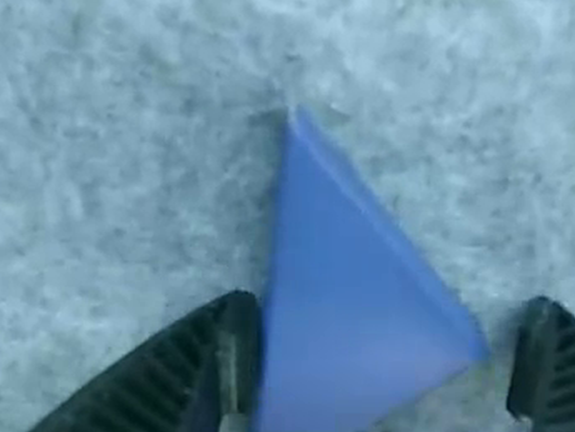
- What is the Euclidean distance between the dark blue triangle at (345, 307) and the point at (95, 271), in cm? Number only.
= 4.1
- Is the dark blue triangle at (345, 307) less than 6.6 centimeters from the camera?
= no
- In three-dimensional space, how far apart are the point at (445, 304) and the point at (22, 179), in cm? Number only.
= 6.4
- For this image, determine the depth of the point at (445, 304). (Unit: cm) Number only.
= 10.6
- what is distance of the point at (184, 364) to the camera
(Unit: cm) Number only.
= 10.6
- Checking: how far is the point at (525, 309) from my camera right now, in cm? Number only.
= 11.6
